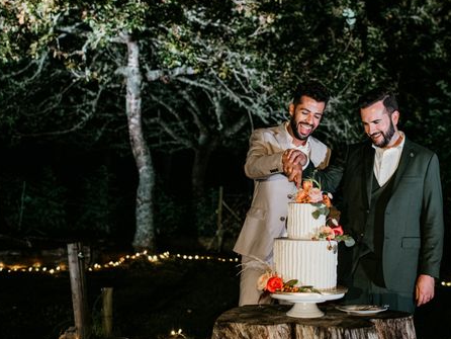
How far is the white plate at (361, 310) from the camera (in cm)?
432.8
